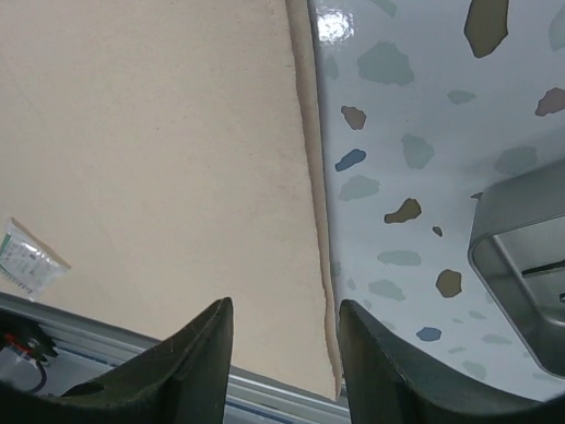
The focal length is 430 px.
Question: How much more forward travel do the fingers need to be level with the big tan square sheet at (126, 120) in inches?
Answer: 3.9

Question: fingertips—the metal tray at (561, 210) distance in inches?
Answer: 3.6

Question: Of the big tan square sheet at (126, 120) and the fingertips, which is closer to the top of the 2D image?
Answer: the big tan square sheet at (126, 120)

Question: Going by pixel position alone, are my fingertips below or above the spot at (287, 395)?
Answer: above

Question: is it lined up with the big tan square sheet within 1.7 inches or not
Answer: no

